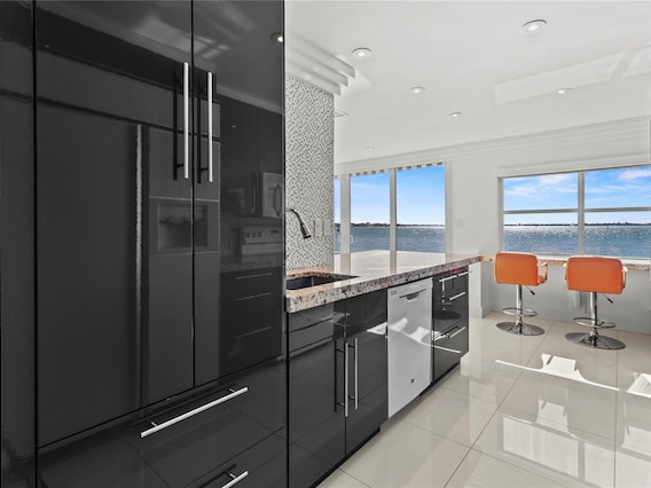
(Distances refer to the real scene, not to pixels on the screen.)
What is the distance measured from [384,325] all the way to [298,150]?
1361 millimetres

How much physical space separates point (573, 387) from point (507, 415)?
2.74 ft

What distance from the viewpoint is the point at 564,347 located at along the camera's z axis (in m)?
3.72

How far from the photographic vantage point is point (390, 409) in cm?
208

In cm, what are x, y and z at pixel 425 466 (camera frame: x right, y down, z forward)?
(51, 114, 183)

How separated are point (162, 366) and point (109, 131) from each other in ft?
2.18

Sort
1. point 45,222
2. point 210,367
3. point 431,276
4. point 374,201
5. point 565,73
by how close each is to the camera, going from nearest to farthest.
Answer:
point 45,222 → point 210,367 → point 431,276 → point 565,73 → point 374,201

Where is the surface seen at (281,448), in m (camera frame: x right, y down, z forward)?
(-0.18, 0.82, 1.43)

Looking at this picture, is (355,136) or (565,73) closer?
(565,73)

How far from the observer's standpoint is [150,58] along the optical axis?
0.99 metres

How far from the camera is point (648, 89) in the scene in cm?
332

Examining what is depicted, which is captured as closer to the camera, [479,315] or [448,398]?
[448,398]

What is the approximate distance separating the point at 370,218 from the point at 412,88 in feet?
12.8

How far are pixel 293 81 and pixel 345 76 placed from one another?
54 cm

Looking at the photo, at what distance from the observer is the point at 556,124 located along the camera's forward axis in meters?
4.40

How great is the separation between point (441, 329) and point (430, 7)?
2084 millimetres

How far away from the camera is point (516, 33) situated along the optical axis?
2.33 m

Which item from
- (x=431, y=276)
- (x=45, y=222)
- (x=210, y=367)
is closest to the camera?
(x=45, y=222)

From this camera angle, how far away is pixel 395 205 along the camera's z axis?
21.3 ft

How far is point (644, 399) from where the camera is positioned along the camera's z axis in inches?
101

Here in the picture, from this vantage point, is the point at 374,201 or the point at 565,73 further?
the point at 374,201

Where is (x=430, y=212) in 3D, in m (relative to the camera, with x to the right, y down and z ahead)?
(1.82, -0.55, 6.24)

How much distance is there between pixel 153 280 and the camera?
1.01 metres
